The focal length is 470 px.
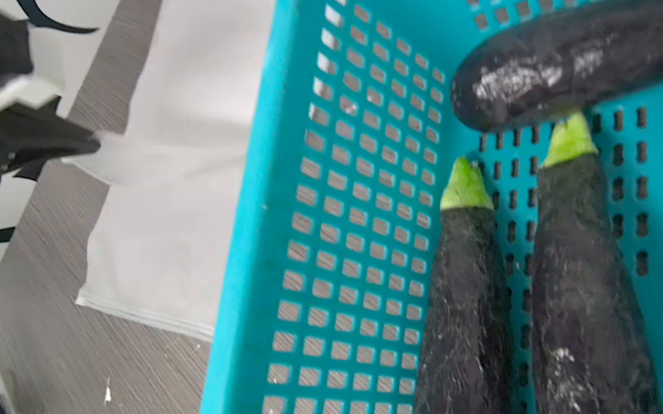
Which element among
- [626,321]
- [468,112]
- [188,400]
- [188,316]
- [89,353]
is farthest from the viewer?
[89,353]

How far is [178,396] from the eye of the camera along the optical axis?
33.8cm

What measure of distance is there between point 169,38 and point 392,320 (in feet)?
1.331

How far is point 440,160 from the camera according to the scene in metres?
0.239

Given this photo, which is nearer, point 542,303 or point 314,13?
point 542,303

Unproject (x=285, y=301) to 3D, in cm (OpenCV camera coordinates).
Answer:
(-1.6, 3.3, 17.3)

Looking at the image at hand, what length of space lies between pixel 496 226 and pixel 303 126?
101 mm

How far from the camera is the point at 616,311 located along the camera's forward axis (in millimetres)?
147

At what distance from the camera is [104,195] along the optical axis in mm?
499

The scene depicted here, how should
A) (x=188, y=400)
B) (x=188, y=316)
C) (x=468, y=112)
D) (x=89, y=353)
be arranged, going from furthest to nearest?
(x=89, y=353) → (x=188, y=316) → (x=188, y=400) → (x=468, y=112)

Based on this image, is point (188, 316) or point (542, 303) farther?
point (188, 316)

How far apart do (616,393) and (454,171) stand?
119 mm

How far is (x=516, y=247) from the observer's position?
0.208 meters

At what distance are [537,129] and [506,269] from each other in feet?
0.221

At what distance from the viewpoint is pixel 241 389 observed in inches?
6.26

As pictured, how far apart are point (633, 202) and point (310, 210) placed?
0.436 feet

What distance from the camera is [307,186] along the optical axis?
18.7 centimetres

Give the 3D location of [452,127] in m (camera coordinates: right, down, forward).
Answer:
(0.065, -0.039, 0.249)

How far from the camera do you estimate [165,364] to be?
1.173ft

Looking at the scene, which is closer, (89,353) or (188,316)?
(188,316)

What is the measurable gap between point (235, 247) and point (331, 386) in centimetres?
6.2

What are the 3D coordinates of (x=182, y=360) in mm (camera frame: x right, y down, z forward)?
(-105, 105, 347)

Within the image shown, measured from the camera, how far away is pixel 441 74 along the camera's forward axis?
25.0 centimetres
